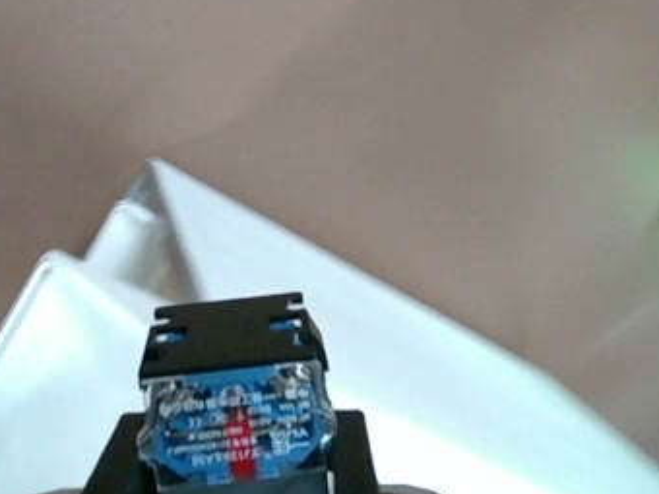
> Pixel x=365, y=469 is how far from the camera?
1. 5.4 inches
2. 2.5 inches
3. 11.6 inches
1.
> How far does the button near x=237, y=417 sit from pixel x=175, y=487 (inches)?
0.7 inches.
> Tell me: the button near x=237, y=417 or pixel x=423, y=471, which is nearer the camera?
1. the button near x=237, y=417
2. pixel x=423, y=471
1.
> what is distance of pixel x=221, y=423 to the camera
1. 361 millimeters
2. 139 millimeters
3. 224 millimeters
2.
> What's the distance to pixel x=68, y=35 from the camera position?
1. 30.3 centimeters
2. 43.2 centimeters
2.
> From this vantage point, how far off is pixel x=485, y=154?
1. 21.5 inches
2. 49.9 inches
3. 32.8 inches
1.
